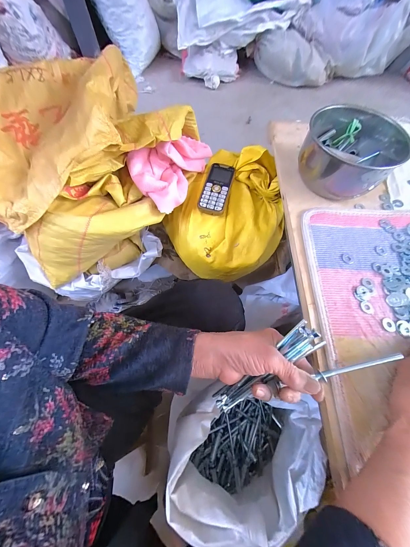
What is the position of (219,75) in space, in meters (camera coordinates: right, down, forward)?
(0.123, -1.643, 1.650)

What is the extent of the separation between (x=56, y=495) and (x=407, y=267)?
0.53m

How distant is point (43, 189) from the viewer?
0.35m

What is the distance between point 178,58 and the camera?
1414 mm

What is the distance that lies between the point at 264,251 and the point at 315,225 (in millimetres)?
117

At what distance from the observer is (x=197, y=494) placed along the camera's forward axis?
13.85 inches

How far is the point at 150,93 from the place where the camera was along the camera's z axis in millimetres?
1579

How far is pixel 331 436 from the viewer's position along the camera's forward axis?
0.837ft

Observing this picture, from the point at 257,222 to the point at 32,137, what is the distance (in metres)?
0.48

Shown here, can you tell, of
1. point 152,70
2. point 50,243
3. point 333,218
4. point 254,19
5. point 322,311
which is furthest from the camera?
point 254,19

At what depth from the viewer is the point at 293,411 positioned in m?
0.42

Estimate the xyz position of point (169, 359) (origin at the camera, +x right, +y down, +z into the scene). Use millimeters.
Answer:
(-43, 104, 267)

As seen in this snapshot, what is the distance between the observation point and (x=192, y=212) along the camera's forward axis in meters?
0.46

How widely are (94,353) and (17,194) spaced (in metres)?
0.32

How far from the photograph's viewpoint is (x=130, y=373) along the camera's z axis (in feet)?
0.92

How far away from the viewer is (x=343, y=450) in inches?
9.72

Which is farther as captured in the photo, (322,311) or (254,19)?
(254,19)

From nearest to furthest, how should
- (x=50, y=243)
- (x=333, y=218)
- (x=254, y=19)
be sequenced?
1. (x=333, y=218)
2. (x=50, y=243)
3. (x=254, y=19)

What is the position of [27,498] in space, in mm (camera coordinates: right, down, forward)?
(-141, 178, 182)

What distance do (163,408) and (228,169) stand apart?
0.73 metres

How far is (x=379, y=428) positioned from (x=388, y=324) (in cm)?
13.5

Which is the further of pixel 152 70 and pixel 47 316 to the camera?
pixel 152 70
